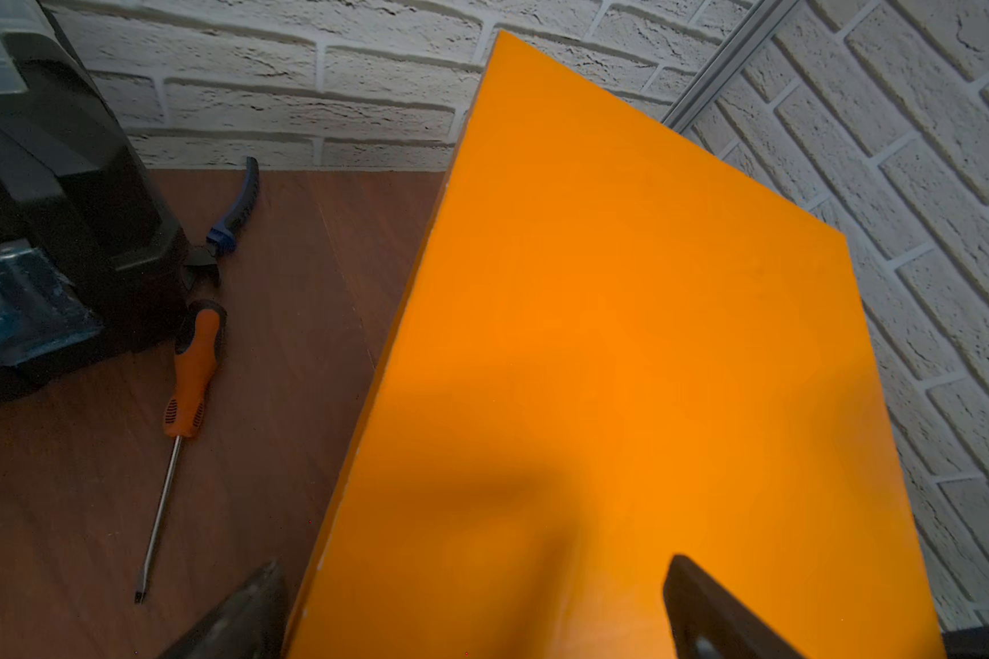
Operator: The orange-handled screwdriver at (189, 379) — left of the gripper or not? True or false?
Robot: true
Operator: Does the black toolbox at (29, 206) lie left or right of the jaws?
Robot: left
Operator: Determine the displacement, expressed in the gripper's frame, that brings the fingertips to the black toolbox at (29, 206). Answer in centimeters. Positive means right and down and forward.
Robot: (-19.1, -6.5, 10.8)
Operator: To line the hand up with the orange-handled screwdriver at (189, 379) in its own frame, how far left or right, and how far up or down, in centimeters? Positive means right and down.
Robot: (-21.4, 5.8)
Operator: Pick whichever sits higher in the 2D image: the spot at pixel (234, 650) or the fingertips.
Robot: the fingertips
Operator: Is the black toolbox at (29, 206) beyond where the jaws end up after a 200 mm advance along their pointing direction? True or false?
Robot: false
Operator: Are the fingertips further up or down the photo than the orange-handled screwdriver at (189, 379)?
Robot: down
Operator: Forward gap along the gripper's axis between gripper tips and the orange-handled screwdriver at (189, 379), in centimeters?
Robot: 17.9
